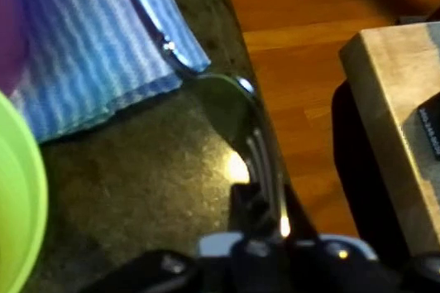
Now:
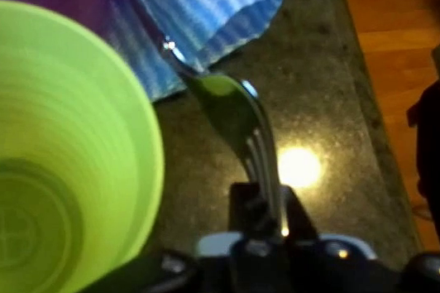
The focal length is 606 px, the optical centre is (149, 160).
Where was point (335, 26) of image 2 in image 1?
[222, 40]
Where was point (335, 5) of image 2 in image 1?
[222, 19]
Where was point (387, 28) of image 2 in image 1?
[325, 20]
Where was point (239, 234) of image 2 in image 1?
on the gripper
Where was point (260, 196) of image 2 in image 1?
on the gripper
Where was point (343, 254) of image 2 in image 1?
on the gripper
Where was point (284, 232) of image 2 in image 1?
on the gripper
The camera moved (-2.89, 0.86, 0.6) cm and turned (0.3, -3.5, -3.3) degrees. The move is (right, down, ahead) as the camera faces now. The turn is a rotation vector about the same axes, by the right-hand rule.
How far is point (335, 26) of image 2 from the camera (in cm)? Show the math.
In image 1: (222, 40)
Lens distortion: small
Without the rotation = (222, 40) rotated by (-0.3, 3.5, 3.3) degrees = (267, 48)
Shift in x = 267 - 335 = -68 px
Pixels from centre = 267 - 149 = 118 px
Depth = (focal length * move right - pixels from centre * move ahead) / shift = (606 * (-2.89) - 118 * 0.6) / (-68) = (-1751.34 - 70.8) / (-68) = -1822.14 / (-68) = 26.8 cm
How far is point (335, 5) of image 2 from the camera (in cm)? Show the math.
In image 1: (222, 19)
Lens distortion: small
Without the rotation = (222, 19) rotated by (-0.3, 3.5, 3.3) degrees = (268, 27)
Shift in x = 268 - 335 = -67 px
Pixels from centre = 268 - 149 = 119 px
Depth = (focal length * move right - pixels from centre * move ahead) / shift = (606 * (-2.89) - 119 * 0.6) / (-67) = (-1751.34 - 71.4) / (-67) = -1822.74 / (-67) = 27.2 cm
